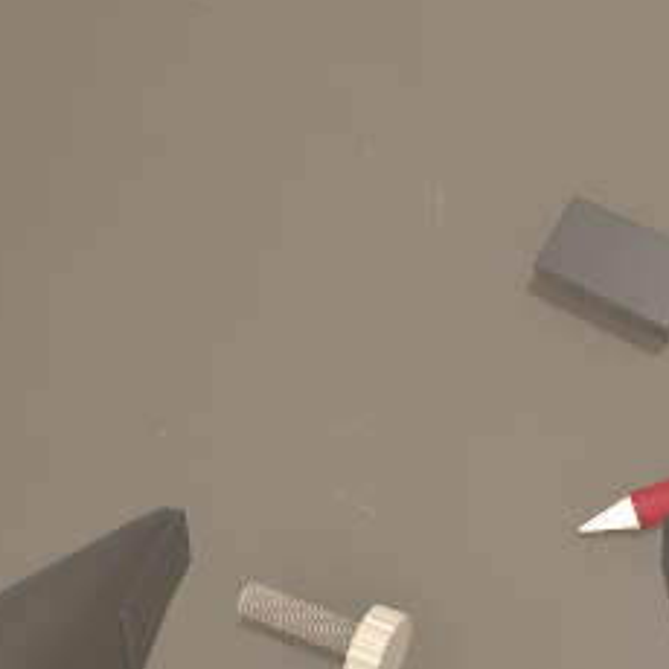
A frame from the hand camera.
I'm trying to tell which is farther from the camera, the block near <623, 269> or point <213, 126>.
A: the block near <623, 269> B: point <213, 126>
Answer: B: point <213, 126>
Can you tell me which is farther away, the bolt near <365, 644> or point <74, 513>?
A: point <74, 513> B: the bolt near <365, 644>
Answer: A: point <74, 513>
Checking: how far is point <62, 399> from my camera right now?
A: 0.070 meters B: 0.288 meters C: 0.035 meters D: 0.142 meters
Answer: B: 0.288 meters
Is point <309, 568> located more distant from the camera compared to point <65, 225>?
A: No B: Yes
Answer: A: No
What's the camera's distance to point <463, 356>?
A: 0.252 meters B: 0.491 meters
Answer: A: 0.252 meters
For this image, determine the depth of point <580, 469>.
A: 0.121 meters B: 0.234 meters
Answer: B: 0.234 meters
